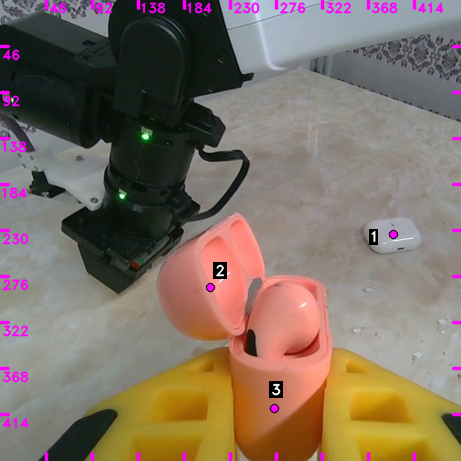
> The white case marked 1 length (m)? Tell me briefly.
around 0.060 m
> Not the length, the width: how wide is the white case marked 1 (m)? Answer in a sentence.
I'd put it at 0.039 m.
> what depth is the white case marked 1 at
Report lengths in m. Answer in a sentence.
The camera is 0.413 m from the white case marked 1.
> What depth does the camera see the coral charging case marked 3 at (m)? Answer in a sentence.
That's 0.070 m.
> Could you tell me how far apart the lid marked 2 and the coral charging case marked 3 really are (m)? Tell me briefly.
~0.026 m
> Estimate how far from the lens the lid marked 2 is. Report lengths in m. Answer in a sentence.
It's roughly 0.069 m from the lens.
